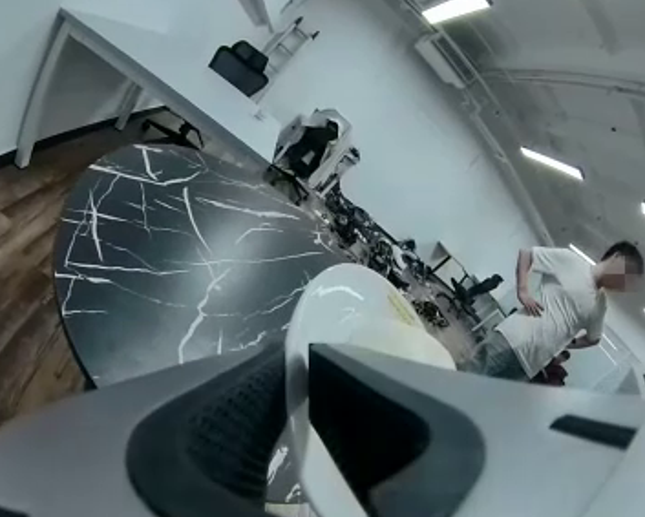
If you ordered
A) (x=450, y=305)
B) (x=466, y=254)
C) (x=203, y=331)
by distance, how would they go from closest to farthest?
(x=203, y=331) < (x=450, y=305) < (x=466, y=254)

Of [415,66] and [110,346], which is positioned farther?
[415,66]

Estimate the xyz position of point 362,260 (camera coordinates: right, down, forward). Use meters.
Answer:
(0.496, 0.027, 3.392)

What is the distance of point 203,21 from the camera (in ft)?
4.836

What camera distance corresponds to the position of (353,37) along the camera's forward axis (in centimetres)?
341.2

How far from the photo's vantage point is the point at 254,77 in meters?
1.887

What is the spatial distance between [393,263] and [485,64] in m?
3.457

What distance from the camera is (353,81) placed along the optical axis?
3793 mm

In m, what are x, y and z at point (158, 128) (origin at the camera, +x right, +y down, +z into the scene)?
(-1.301, -1.000, 1.772)

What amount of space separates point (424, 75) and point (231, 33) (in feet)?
10.705

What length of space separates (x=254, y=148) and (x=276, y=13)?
3130mm

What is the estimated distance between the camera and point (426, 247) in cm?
566.0

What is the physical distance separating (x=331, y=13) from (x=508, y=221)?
5542mm

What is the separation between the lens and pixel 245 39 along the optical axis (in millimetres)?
2691

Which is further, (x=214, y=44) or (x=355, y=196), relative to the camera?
(x=355, y=196)

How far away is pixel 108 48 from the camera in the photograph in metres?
0.587

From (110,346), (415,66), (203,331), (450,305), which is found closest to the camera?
(110,346)

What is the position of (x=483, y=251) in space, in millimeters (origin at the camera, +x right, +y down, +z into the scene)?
(3688, -77, 5923)

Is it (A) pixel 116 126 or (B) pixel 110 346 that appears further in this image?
(A) pixel 116 126

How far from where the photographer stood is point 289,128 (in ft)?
13.394

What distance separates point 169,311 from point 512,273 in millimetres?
7967

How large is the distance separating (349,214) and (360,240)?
1.506ft

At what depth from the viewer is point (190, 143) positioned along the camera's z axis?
1.864 m
